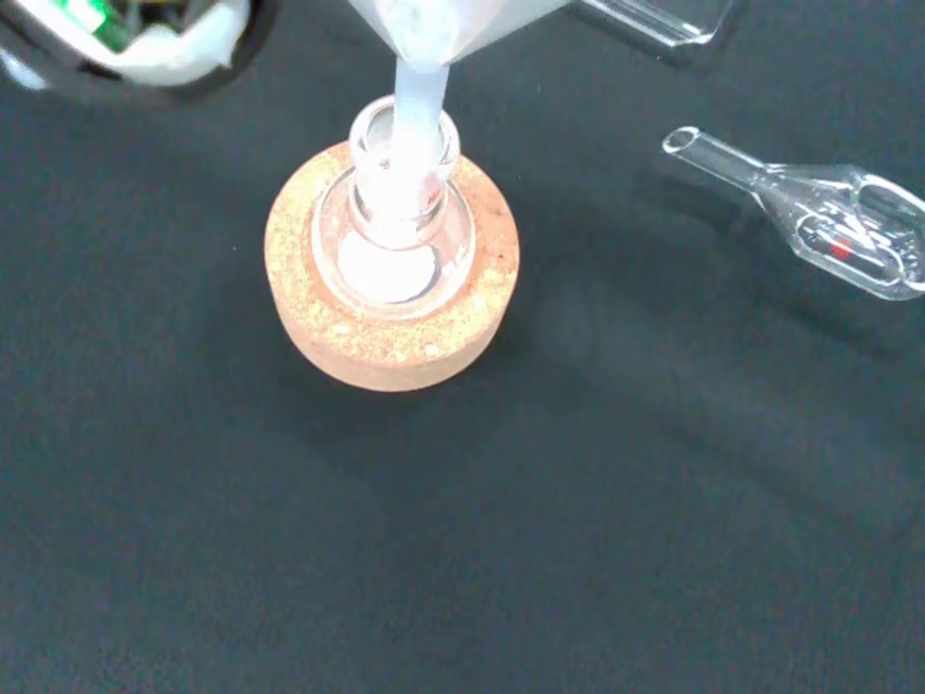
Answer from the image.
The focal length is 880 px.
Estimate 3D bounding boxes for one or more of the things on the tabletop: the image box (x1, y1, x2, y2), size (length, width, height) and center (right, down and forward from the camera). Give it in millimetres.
- clear glass container: [311, 97, 476, 321]; [48, 34, 90]; [-20, -31, 257] mm

